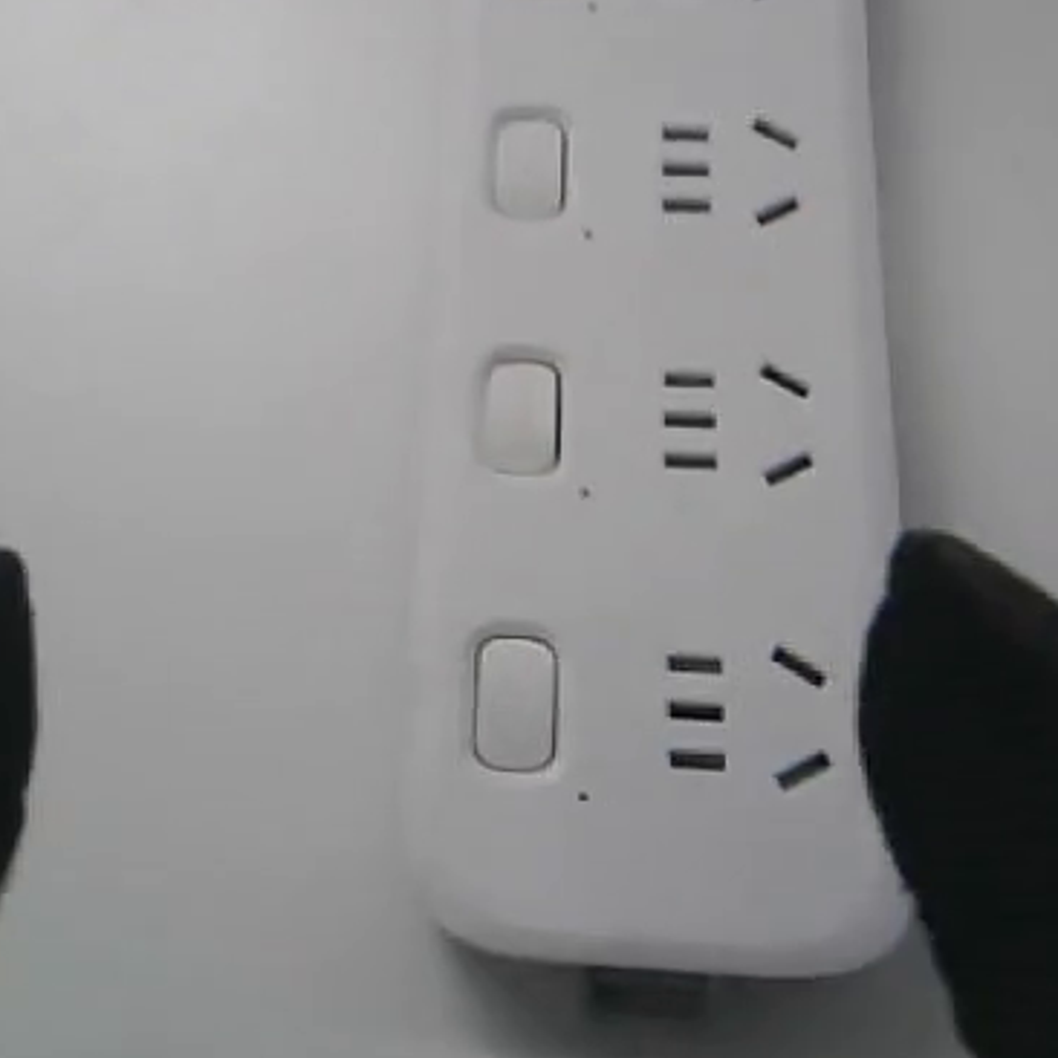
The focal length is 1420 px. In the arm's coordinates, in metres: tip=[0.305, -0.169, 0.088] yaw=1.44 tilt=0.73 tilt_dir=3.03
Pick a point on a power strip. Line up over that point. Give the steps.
Power strip: pixel (660, 449)
Where the gripper would land: (464, 766)
Offset right in the image ≈ 0.028 m
Offset up in the image ≈ 0.045 m
Image right, in the arm's axes = (cos(yaw), sin(yaw)) = (cos(1.44), sin(1.44)) = (0.130, 0.991)
Image up, in the arm's axes = (-sin(yaw), cos(yaw)) = (-0.991, 0.130)
Move = offset right * image right + offset up * image up = 0.028 * (0.130, 0.991) + 0.045 * (-0.991, 0.130) = (-0.041, 0.034) m
New position = tip + move = (0.305, -0.169) + (-0.041, 0.034) = (0.264, -0.135) m
Distance to move = sqrt((-0.041)^2 + 0.034^2) = 0.053 m
Lined up to begin with (within 0.02 m)? 0.053 >= 0.02, so no
